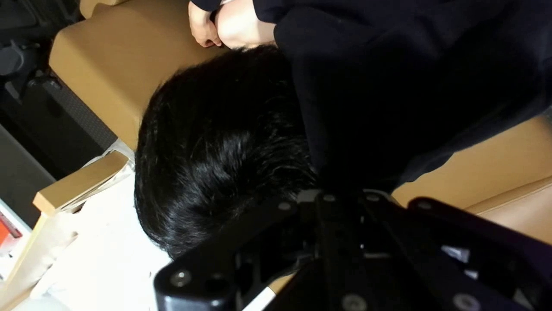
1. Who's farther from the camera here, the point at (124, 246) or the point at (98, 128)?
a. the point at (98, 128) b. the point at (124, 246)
a
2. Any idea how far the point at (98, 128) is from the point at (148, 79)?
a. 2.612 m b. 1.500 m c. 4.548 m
b
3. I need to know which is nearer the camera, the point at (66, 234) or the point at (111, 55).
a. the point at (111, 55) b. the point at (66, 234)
a
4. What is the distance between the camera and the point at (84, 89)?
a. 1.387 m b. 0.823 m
b
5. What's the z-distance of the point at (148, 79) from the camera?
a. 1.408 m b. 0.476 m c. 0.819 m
c
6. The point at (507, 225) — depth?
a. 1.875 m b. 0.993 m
b
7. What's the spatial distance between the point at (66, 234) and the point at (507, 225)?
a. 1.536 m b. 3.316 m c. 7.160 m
a
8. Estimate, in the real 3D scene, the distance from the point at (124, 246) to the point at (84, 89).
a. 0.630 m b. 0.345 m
a
